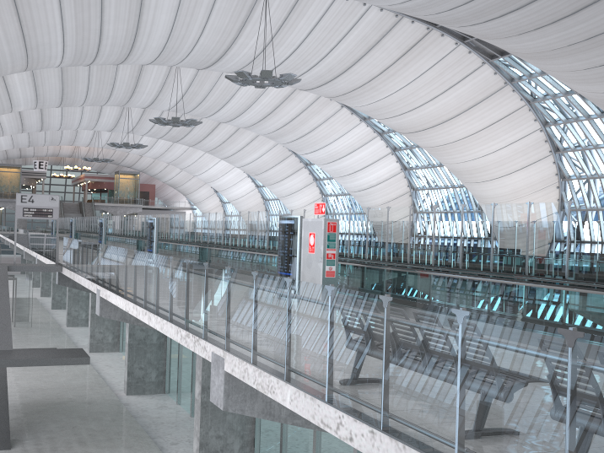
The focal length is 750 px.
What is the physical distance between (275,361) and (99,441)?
53.2ft

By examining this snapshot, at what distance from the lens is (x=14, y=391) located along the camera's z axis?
92.2 ft

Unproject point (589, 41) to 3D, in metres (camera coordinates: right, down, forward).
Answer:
(12.74, -8.21, 34.06)

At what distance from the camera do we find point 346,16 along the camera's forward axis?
4255 cm

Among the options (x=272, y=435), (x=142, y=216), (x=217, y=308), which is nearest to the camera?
(x=217, y=308)

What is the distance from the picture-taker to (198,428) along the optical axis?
19.8 metres

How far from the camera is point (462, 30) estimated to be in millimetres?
37533

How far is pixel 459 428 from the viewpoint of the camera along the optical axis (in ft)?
16.3

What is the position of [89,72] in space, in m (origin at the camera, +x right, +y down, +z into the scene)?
(-16.12, -11.74, 56.09)

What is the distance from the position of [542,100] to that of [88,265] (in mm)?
35252

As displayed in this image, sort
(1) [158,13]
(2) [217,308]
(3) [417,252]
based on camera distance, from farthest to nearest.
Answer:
(1) [158,13] → (3) [417,252] → (2) [217,308]

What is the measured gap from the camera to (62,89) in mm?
57457

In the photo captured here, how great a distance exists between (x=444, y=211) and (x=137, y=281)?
6.54 m

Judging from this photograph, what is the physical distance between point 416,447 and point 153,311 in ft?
27.7

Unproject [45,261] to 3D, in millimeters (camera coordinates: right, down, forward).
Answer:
(-11262, 1561, 32341)

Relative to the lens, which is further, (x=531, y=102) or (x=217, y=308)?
(x=531, y=102)

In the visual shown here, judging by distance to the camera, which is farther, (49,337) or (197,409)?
(49,337)

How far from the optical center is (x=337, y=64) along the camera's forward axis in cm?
4657

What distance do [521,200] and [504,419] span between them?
5186 cm

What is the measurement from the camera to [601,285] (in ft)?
38.3

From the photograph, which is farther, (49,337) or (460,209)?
(49,337)

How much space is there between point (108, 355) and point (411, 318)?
112 feet

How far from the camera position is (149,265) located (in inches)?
531
